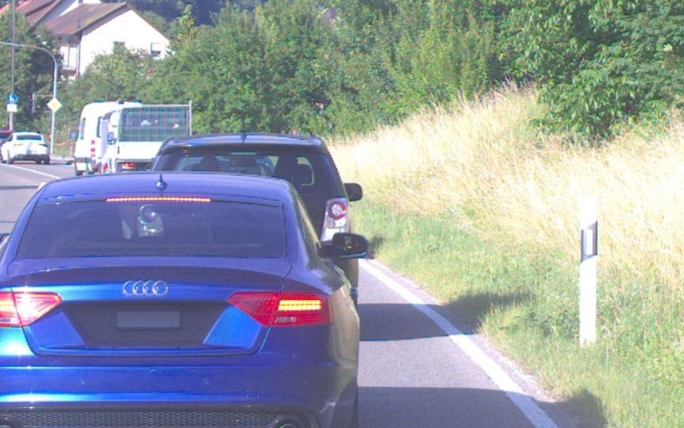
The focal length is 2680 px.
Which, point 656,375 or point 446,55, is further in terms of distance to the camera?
point 446,55

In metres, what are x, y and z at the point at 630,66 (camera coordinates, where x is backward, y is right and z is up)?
(-47.79, 5.14, 2.61)

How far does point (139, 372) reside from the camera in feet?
36.2

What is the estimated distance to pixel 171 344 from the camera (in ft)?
36.7

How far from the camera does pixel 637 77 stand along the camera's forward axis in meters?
47.6

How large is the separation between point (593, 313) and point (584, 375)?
3.56 meters

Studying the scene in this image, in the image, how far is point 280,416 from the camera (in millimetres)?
11104

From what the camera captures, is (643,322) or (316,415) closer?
(316,415)

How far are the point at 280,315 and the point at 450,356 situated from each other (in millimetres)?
8561

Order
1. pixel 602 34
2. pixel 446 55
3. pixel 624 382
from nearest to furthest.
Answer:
pixel 624 382 → pixel 602 34 → pixel 446 55

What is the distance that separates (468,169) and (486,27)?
24.2 metres

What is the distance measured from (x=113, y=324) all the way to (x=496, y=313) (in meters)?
12.3

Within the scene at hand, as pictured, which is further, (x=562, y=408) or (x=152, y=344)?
(x=562, y=408)

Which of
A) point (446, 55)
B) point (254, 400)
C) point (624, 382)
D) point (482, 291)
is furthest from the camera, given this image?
point (446, 55)

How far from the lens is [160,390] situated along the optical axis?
11.0m

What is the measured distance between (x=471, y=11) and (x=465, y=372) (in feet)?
173

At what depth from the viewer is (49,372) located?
1116cm

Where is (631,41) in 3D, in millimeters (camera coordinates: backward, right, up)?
(-49354, 5343, 3157)

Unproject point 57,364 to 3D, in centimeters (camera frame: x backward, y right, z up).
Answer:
(-1116, -118, -62)

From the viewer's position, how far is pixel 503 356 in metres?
19.6

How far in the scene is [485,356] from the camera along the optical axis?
774 inches

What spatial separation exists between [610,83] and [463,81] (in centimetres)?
2243

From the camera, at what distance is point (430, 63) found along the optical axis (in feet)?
245
